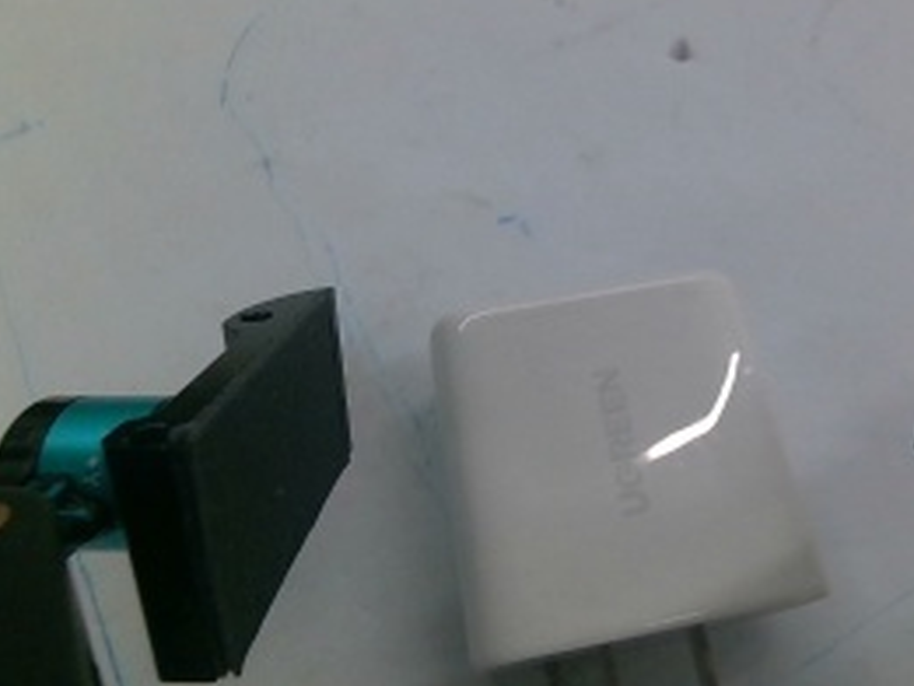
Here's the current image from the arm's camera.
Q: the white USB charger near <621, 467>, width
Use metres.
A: about 0.044 metres
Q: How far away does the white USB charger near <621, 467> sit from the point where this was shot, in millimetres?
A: about 102 millimetres
